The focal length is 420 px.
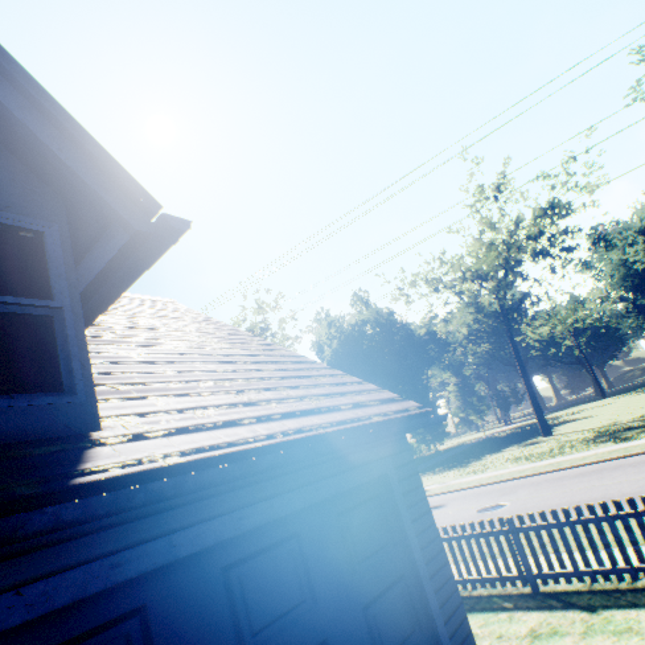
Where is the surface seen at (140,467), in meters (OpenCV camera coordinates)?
(-1.18, 0.95, 2.66)

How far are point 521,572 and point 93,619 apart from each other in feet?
24.9

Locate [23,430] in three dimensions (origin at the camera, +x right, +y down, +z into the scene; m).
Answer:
(-1.92, 0.70, 2.65)

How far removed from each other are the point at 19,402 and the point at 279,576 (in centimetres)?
238

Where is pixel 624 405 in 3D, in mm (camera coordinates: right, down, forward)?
(30753, 8606, 42641)

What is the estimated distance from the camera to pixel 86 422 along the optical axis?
2959 millimetres

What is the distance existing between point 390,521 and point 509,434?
2064 inches

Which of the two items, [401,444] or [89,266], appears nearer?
[89,266]

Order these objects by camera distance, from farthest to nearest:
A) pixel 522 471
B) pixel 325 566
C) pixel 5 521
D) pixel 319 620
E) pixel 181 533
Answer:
pixel 522 471, pixel 325 566, pixel 319 620, pixel 181 533, pixel 5 521

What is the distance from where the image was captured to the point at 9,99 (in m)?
3.06

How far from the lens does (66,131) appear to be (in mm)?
3239

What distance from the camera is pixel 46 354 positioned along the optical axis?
10.4 ft

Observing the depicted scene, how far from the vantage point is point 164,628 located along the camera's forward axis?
8.46 feet

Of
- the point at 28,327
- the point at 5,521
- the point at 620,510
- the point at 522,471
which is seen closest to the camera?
the point at 5,521

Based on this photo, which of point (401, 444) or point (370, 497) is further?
point (401, 444)

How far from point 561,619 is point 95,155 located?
8212mm

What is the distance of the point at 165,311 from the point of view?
873cm

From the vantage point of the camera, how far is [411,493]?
5304mm

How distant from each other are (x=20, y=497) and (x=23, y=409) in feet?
2.57

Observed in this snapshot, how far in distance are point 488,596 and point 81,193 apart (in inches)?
349

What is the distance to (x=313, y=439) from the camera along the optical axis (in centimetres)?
403

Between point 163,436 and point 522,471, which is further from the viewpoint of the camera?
point 522,471

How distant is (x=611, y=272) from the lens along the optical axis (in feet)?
234
